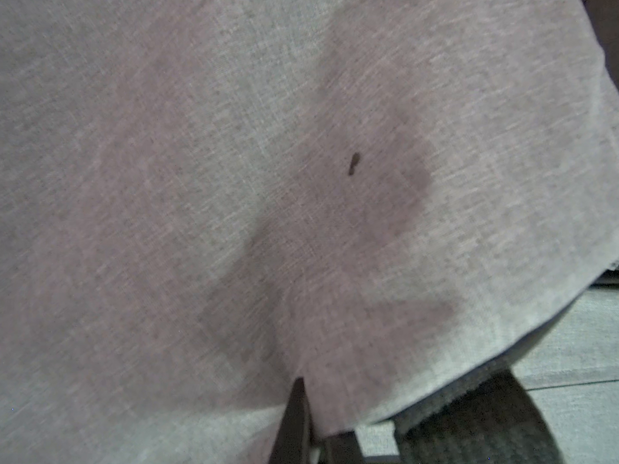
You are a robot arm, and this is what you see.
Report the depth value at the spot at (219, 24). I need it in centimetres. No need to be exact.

9

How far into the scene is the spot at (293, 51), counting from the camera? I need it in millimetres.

95

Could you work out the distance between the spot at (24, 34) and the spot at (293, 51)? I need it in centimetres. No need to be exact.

10

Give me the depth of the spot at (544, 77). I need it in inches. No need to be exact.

3

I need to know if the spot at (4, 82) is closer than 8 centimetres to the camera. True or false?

false

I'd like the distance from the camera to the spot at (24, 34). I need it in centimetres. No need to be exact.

10

